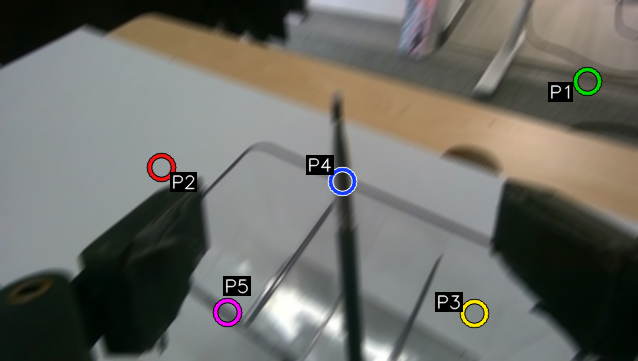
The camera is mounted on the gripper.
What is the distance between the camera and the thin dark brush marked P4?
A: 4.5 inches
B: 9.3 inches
A: 4.5 inches
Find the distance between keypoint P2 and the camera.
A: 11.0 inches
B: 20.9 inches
A: 11.0 inches
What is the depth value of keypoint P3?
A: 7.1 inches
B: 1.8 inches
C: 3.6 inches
A: 7.1 inches
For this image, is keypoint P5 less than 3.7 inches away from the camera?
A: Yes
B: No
B: No
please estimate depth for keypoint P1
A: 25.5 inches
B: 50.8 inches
B: 50.8 inches
